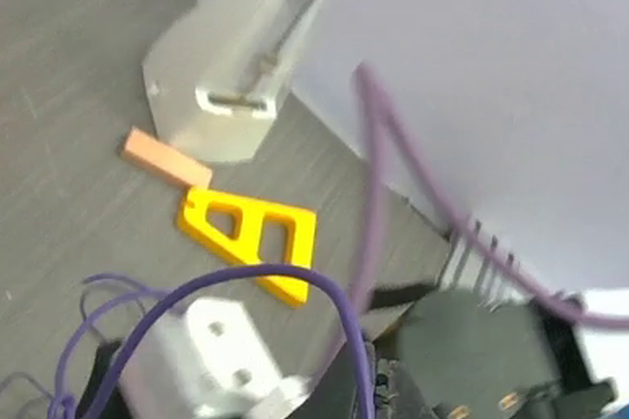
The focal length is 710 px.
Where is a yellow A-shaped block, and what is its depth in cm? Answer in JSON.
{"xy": [255, 212], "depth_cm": 63.2}
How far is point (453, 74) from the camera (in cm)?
73.2
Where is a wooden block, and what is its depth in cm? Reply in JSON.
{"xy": [149, 152], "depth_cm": 58.9}
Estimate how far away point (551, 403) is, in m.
0.347
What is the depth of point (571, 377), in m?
0.359
